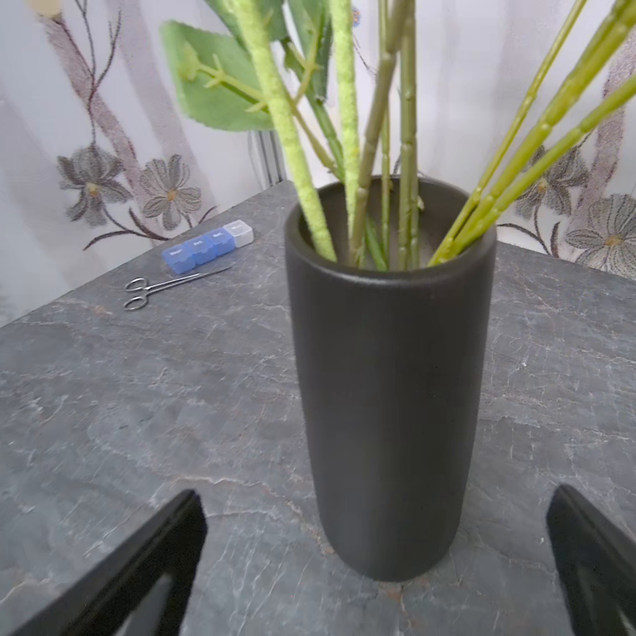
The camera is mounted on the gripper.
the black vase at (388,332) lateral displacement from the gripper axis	right: 0.005 m
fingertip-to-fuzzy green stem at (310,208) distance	0.090 m
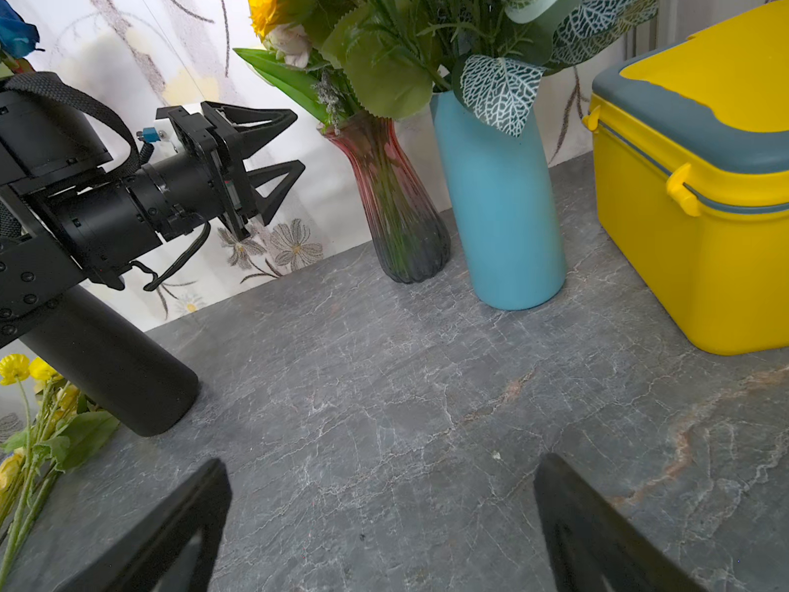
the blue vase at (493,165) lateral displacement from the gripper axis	right: 0.093 m
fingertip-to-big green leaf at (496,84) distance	0.220 m
